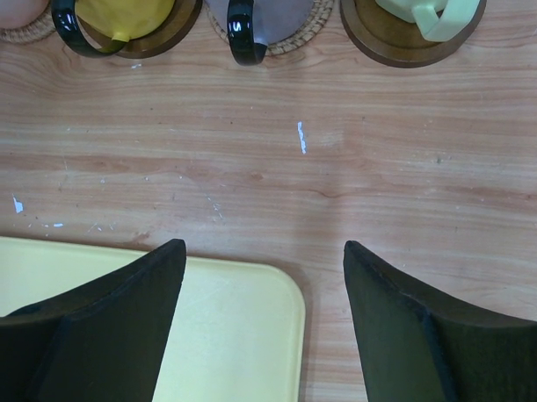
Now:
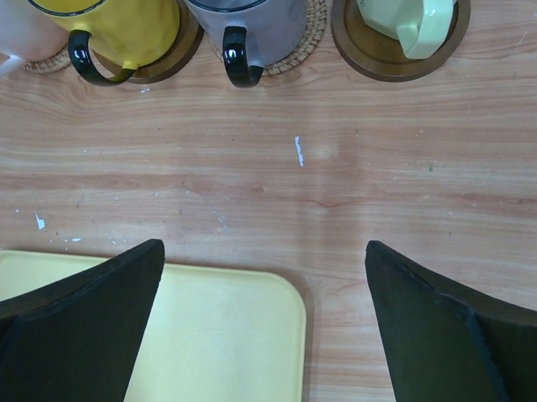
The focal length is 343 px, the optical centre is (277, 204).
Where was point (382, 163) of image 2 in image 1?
[389, 153]
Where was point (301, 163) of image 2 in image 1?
[304, 150]
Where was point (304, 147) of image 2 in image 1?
[307, 134]
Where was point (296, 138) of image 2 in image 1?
[299, 123]
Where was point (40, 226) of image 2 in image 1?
[18, 210]
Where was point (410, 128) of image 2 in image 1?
[418, 117]
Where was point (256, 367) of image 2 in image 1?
[250, 363]
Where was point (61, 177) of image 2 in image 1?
[41, 157]
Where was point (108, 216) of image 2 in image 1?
[94, 200]
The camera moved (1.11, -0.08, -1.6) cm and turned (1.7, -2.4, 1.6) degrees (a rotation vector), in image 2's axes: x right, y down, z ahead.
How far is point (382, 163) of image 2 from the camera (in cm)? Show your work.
In image 1: (389, 153)
Lens distortion: small
Corrected for the turn = (389, 153) rotated by (-1.7, 2.4, -1.6) degrees = (403, 159)
Shift in x = 403 - 382 = 21 px
Pixels from centre = 403 - 277 = 126 px
Depth = (focal length · move right - pixels from centre · move ahead) / shift = (343 · 1.11 - 126 · (-1.6)) / 21 = (380.73 - (-201.6)) / 21 = 582.33 / 21 = 27.7 cm
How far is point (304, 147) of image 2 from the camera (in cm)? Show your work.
In image 1: (307, 134)
Lens distortion: small
Corrected for the turn = (307, 134) rotated by (-1.7, 2.4, -1.6) degrees = (320, 143)
Shift in x = 320 - 304 = 16 px
Pixels from centre = 320 - 277 = 43 px
Depth = (focal length · move right - pixels from centre · move ahead) / shift = (343 · 1.11 - 43 · (-1.6)) / 16 = (380.73 - (-68.8)) / 16 = 449.53 / 16 = 28.1 cm
